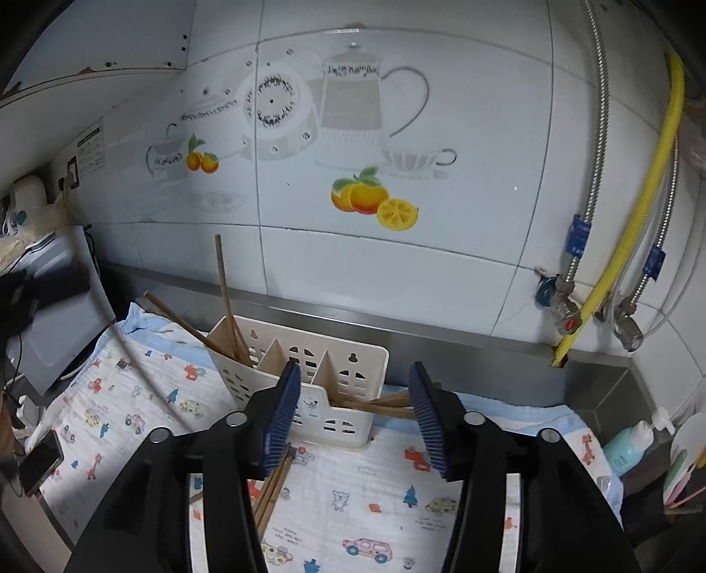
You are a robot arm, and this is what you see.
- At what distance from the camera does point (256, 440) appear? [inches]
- 2.7 in
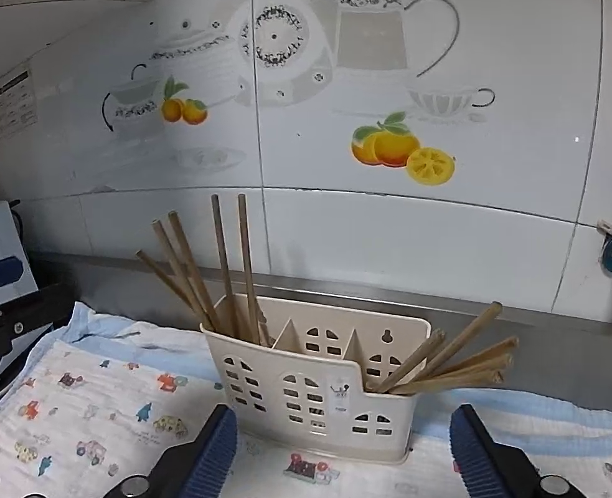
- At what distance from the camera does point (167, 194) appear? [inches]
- 18.4 in
